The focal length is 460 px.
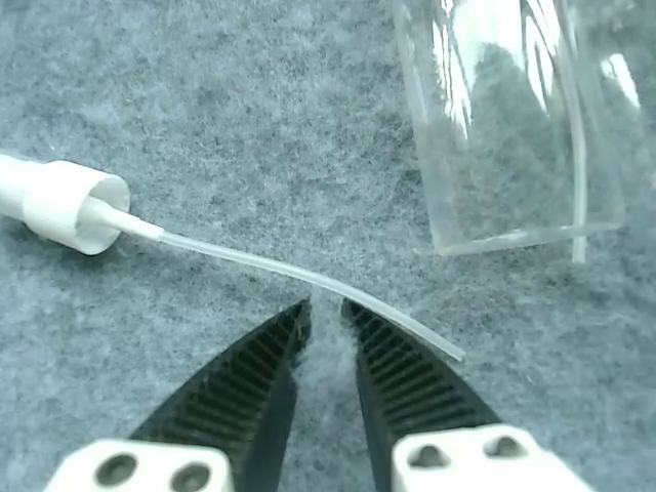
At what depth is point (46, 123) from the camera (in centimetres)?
14.5

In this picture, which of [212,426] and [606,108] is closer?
[212,426]

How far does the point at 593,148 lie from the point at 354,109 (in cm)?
6.8

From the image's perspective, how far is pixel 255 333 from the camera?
0.114 meters

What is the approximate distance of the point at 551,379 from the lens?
0.420ft

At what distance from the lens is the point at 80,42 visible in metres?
0.145

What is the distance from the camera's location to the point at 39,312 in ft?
0.464

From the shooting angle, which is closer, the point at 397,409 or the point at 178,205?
the point at 397,409

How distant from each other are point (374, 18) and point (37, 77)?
0.107 metres

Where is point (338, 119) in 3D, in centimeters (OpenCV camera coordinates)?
(0.3, -3.7, 13.7)

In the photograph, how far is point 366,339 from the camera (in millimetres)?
117

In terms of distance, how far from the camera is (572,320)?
12.9 cm

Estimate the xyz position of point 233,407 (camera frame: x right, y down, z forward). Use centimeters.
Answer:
(-1.9, 3.2, 9.2)

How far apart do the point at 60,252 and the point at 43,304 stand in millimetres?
17

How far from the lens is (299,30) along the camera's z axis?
0.140m

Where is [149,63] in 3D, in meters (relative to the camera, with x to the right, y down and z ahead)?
(-0.055, -0.056, 0.143)

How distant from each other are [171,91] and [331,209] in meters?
0.061

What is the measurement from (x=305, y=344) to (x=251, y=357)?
1.10 inches

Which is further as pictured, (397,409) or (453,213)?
(453,213)

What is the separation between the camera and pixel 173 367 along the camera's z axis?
137 millimetres

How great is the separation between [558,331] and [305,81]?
0.334ft
